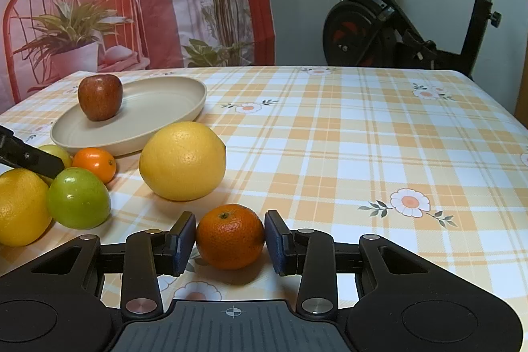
Input: Imagine arms parked at each side of the frame. Which arm, left or right, would need to stretch less to reach the green apple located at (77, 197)? Format: JSON
Output: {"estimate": "left"}
Input: Turning the image 90 degrees counterclockwise, in which half would the green apple land, top or bottom? Format: JSON
Output: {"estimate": "bottom"}
